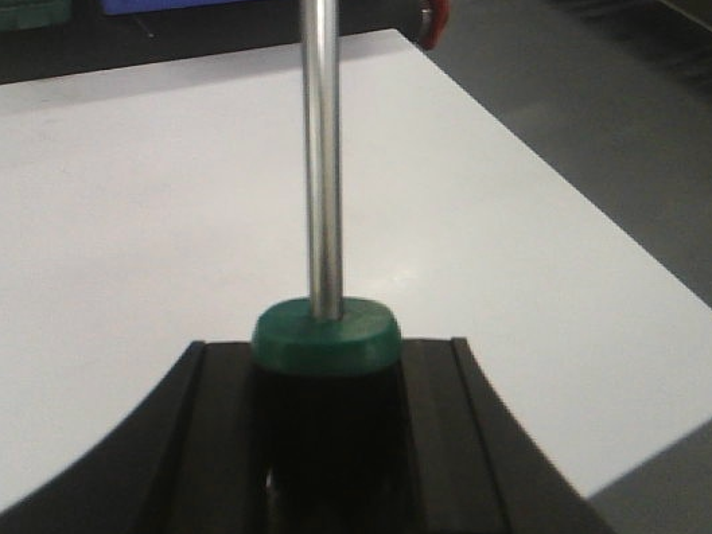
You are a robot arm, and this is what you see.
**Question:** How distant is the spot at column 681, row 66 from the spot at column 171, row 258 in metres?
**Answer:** About 2.724 m

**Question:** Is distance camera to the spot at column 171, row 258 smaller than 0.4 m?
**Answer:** No

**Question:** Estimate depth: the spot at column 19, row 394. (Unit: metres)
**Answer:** About 0.505 m

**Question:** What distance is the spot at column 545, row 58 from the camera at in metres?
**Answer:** About 2.605 m

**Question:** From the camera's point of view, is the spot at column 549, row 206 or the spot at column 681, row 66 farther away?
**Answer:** The spot at column 681, row 66

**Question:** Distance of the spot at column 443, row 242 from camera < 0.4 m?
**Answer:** No

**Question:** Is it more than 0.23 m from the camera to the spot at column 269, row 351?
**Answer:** No

